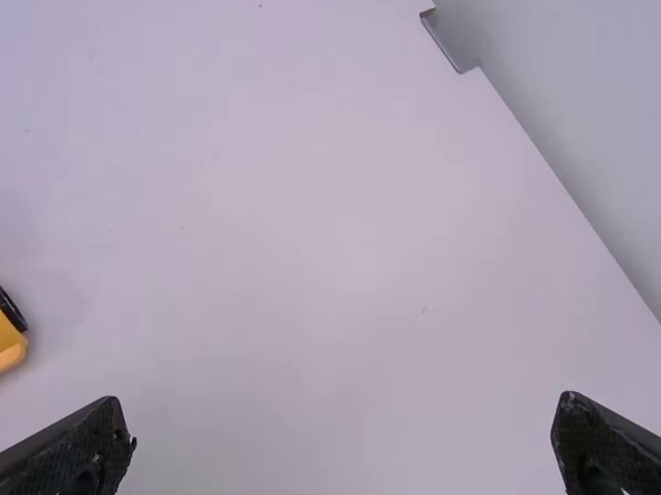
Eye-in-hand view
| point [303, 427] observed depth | 23.6 centimeters |
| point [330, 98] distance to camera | 31.6 centimeters |
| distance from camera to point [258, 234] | 26.2 centimeters |
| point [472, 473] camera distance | 26.7 centimeters |
